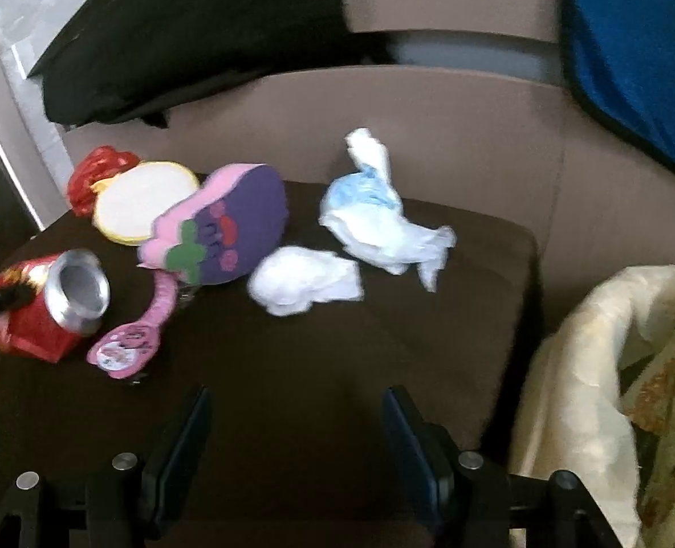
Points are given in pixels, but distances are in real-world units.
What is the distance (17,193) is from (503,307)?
2424 mm

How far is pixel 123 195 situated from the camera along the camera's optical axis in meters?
0.293

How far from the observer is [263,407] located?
15.7 centimetres

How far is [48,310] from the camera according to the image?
0.566ft

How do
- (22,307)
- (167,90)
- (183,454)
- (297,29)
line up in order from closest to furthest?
(183,454), (22,307), (297,29), (167,90)

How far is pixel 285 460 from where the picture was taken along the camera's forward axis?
135 mm

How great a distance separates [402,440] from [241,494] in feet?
0.266

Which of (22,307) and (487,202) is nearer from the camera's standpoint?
(22,307)

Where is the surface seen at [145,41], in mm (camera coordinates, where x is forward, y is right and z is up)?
(275, -194, 258)

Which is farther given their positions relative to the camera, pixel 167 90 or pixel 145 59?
pixel 167 90

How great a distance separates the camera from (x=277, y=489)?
12.5 centimetres

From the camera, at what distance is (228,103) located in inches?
12.69

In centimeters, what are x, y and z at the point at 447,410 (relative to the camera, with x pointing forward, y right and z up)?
(14.6, 5.1, -6.0)

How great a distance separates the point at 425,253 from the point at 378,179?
0.069 meters

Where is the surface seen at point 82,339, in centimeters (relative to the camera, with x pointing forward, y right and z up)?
(19.9, -17.9, -4.4)

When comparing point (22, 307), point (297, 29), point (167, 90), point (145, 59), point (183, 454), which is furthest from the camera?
point (167, 90)

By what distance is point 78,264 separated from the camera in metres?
0.194

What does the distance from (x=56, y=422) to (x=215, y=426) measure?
0.114m

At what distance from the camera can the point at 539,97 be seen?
0.600 ft

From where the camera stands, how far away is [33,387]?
0.562 ft

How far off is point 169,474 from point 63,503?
29 mm

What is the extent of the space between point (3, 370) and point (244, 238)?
0.792 feet

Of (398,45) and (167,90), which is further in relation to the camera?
(167,90)
